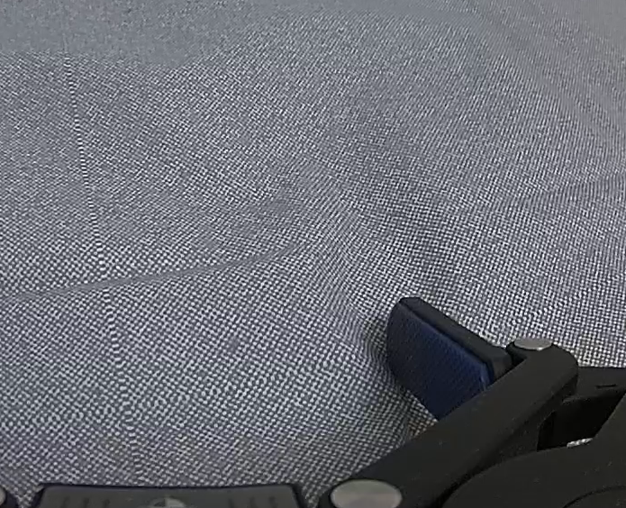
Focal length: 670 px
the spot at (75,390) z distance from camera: 13.2 centimeters.
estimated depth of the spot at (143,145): 18.7 centimeters.
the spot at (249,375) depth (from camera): 14.2 centimeters.
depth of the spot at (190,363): 14.2 centimeters.
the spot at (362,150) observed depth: 19.8 centimeters.
